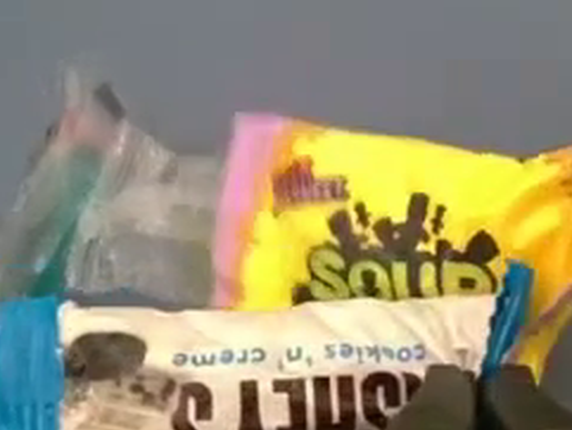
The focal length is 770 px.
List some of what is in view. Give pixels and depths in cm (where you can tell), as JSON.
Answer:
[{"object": "blue-and-white bar wrapper", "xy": [240, 402], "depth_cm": 11.1}, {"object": "yellow packet", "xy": [407, 222], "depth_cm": 12.0}, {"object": "clear-greenish sweet", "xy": [86, 222]}]

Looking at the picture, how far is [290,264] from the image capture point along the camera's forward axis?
0.13 m

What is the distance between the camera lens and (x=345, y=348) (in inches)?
4.36

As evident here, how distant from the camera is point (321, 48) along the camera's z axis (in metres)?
0.20

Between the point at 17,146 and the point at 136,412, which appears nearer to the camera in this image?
the point at 136,412

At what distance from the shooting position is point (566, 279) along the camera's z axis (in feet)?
0.36

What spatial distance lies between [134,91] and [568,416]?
164 millimetres

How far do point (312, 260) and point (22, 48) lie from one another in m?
0.16

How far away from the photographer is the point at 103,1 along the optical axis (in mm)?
249

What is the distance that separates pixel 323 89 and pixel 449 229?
0.08 m

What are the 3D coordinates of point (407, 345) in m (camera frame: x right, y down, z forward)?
(0.017, 0.019, 0.108)

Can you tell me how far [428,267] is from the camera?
11.7 cm

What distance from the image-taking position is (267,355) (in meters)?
0.11

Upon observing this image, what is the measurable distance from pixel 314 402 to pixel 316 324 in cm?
1.2

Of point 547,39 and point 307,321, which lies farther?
point 547,39

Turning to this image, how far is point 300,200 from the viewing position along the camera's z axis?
0.428ft

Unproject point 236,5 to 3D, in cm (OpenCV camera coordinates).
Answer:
(-1.3, -5.7, 21.9)

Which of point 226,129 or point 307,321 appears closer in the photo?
point 307,321
